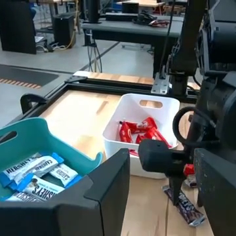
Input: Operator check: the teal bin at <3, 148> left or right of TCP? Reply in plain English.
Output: To grasp the teal bin at <3, 148>, the jaws have to slide left.
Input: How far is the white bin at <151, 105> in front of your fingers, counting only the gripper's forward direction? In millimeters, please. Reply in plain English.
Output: To be level with the white bin at <151, 105>, the gripper must still advance 424 millimeters.
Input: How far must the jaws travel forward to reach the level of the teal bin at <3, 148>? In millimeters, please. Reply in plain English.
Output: The along-axis distance from the fingertips to the teal bin at <3, 148> works out to 243 millimeters.
